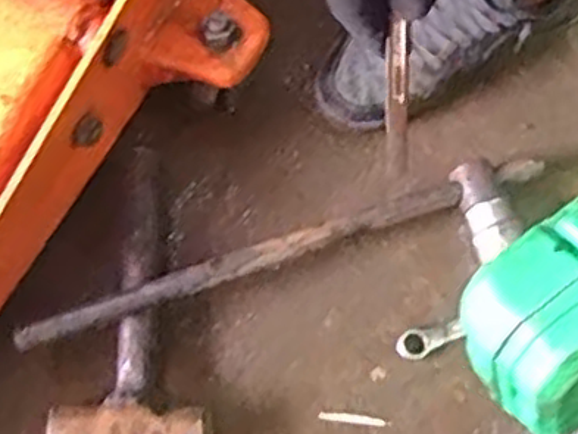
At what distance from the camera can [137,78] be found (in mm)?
734

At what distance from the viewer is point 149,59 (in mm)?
727

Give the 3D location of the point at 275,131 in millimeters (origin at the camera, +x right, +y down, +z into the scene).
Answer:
(-12, -76, 794)

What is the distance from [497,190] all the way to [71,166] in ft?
1.161

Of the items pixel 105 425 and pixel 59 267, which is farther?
pixel 59 267

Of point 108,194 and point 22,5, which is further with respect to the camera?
point 108,194

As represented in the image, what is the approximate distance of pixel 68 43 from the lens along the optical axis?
665 millimetres

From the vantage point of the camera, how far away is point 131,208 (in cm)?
78.2

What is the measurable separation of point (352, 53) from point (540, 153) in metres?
0.189

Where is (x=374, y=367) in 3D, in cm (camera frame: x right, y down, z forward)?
(7.2, 12.6, 73.8)

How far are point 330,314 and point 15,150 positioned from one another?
28.8 cm

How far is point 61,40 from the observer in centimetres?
66.5

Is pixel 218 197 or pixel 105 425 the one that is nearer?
pixel 105 425

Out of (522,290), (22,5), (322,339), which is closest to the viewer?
(522,290)

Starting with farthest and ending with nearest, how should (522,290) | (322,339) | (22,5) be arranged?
1. (322,339)
2. (22,5)
3. (522,290)

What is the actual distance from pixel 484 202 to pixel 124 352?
12.76 inches

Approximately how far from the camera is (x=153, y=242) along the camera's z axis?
748mm

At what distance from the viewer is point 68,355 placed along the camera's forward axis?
0.771 m

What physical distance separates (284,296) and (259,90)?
188mm

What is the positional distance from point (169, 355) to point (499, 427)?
0.915 ft

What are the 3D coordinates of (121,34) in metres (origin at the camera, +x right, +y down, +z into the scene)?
(-0.127, -0.138, 0.677)

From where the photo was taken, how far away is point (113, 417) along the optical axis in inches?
27.18

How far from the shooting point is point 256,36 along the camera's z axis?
73.1 cm
